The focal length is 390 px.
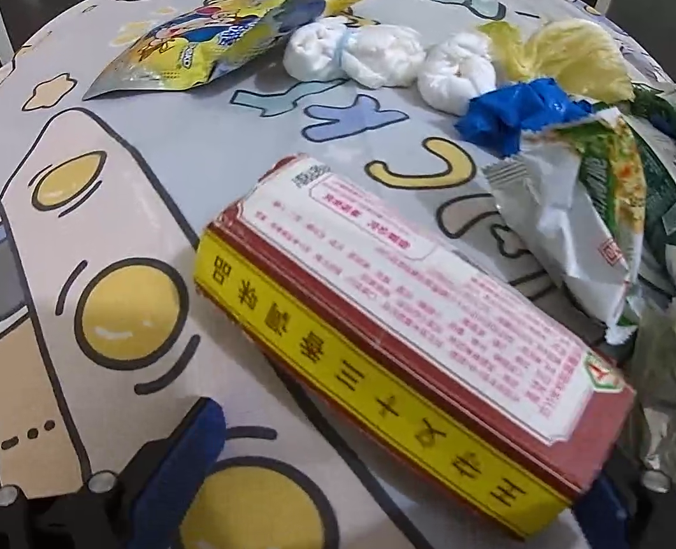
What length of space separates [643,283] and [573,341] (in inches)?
3.80

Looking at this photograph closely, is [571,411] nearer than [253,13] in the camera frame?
Yes

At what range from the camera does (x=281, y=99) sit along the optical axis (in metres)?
0.20

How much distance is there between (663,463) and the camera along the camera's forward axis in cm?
8.9

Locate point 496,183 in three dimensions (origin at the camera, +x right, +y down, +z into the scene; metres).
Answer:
(0.064, -0.038, 0.149)

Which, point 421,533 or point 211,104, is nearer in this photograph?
point 421,533

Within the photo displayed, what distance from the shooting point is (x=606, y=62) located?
185 mm

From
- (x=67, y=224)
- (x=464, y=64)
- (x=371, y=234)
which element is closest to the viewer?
(x=371, y=234)

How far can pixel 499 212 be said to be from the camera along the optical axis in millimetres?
154

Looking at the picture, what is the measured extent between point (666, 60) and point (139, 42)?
1.37 meters

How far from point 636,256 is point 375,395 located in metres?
0.11

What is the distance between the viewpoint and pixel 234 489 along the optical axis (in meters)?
0.10

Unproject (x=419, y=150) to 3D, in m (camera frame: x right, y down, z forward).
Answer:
(0.037, -0.059, 0.176)

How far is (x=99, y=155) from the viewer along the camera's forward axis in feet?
0.57

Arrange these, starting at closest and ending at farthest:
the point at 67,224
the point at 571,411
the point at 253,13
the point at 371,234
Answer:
the point at 571,411 < the point at 371,234 < the point at 67,224 < the point at 253,13

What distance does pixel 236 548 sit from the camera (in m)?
0.08

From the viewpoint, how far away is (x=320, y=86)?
0.21 metres

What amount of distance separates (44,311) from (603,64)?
334mm

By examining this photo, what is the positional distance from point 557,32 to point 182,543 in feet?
1.07

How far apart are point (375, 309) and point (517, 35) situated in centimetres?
21.9

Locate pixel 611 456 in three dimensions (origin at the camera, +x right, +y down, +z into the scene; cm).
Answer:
(6.3, 4.3, 6.8)

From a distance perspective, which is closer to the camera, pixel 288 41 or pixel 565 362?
pixel 565 362

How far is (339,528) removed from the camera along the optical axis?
0.09 meters
